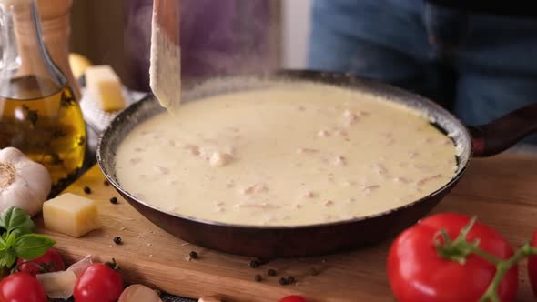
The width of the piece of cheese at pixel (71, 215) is 3.7 cm.
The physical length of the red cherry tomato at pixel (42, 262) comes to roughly 3.0 cm.
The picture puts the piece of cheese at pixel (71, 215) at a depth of 73.4 cm.
